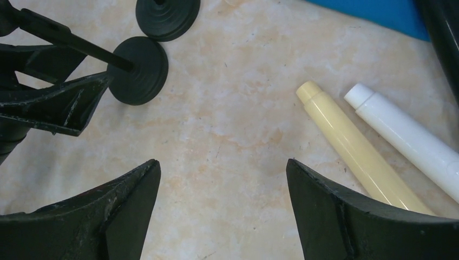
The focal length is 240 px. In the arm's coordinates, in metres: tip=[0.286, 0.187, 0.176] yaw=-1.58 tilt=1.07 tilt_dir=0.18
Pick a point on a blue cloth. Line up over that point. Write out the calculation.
Blue cloth: pixel (394, 13)
Going straight down, the gripper lands at: (266, 168)
Gap right in the image ≈ 0.152 m
Gap up in the image ≈ 0.170 m
Image right, in the arm's axes = (cos(yaw), sin(yaw)) = (cos(-1.58), sin(-1.58)) = (-0.009, -1.000)
Image up, in the arm's axes = (-sin(yaw), cos(yaw)) = (1.000, -0.009)
Move = gap right × image right + gap up × image up = 0.152 × (-0.009, -1.000) + 0.170 × (1.000, -0.009) = (0.169, -0.154) m
Goal = tip + move = (0.286, 0.187) + (0.169, -0.154) = (0.455, 0.033) m
Length of the move = √(0.169² + (-0.154)²) = 0.229 m
Already lined up (within 0.02 m)? 0.229 ≥ 0.02, so no
